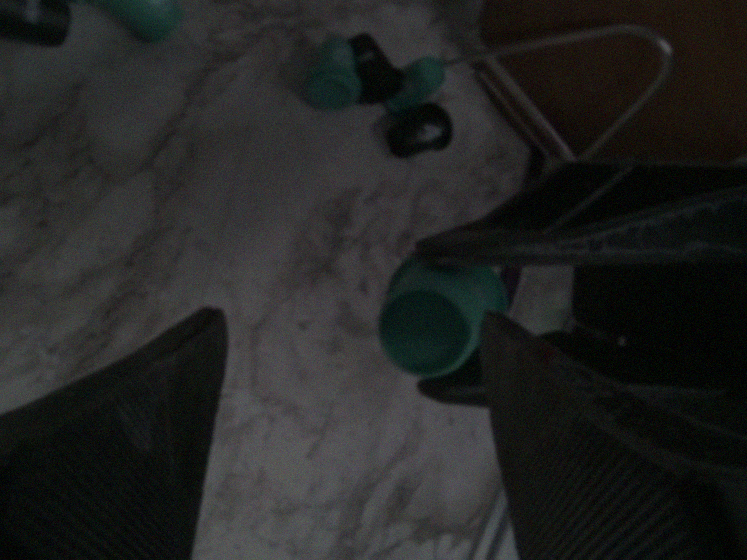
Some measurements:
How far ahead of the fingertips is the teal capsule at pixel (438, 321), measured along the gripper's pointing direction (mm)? 5 millimeters
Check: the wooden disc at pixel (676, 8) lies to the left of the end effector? no
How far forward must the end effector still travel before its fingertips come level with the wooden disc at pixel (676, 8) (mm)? 318 millimeters
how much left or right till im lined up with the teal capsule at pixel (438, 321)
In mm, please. 27 millimeters right
